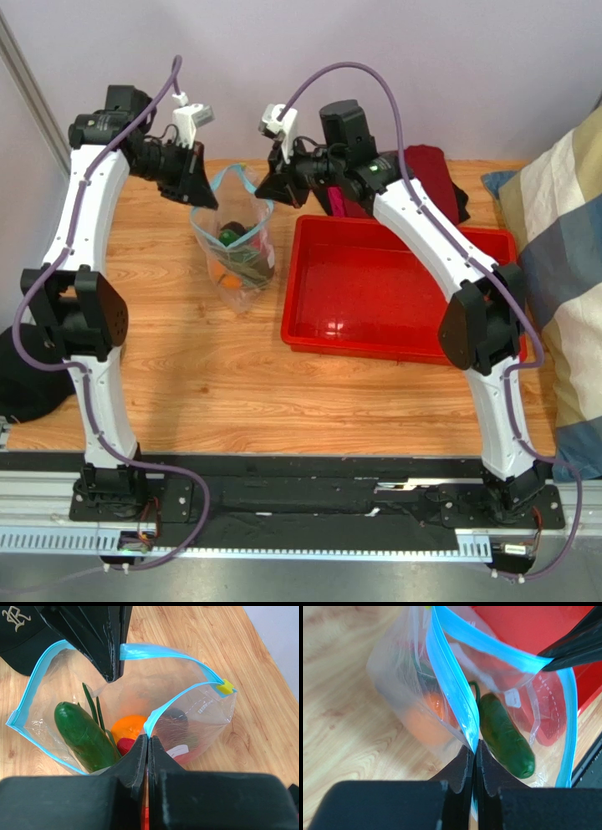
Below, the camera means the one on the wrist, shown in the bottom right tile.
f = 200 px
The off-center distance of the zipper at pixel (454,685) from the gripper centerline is 1.2 centimetres left.
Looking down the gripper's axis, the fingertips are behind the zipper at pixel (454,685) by 0.9 centimetres.
